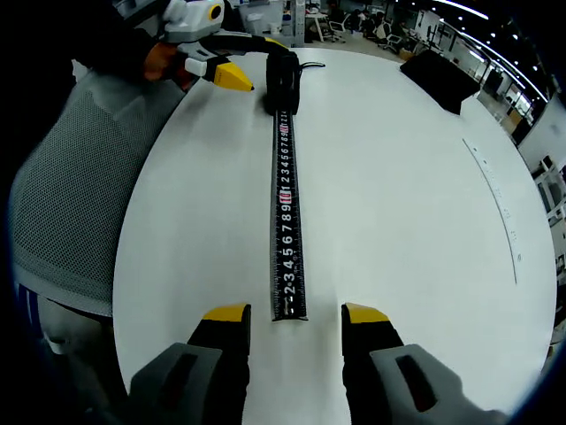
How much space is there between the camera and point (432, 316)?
121 mm

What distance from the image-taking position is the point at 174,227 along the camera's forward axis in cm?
16.7

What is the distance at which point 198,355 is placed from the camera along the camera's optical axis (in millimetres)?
52

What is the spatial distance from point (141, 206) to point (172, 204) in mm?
54

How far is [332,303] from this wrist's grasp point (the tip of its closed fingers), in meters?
0.03

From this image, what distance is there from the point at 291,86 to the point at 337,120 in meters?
0.08

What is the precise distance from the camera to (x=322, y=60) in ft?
1.15

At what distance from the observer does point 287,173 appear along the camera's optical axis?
0.576ft

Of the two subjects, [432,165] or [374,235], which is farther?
[432,165]

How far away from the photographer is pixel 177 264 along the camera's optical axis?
151 millimetres

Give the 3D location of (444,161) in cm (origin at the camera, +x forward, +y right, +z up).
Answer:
(19.9, 22.9, 8.2)

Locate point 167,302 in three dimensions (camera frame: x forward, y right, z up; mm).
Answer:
(135, -114, -80)

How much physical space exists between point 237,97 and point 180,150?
0.14 m

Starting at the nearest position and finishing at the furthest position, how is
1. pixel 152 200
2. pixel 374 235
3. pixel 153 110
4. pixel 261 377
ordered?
1. pixel 261 377
2. pixel 374 235
3. pixel 152 200
4. pixel 153 110

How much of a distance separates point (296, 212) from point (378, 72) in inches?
18.02

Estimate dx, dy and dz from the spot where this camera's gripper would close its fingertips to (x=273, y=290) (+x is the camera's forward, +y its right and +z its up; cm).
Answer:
(0.6, -1.6, 0.7)

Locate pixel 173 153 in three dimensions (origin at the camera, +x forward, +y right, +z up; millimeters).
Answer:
(215, -162, 88)

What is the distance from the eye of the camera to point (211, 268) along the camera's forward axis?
5.89 inches

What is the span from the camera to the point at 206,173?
7.64 inches

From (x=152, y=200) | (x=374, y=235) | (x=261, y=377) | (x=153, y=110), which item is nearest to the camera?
(x=261, y=377)

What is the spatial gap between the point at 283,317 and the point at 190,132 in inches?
10.57

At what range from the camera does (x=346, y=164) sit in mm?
192

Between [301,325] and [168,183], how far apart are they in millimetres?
210

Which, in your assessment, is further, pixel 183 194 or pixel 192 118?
pixel 192 118

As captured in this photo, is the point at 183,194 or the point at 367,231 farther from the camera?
the point at 183,194

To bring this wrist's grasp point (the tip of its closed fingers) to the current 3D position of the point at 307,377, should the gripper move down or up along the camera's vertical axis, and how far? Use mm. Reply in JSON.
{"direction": "down", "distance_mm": 66}

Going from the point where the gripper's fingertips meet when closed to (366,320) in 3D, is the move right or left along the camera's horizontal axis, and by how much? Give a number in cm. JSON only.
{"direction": "right", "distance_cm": 3.5}
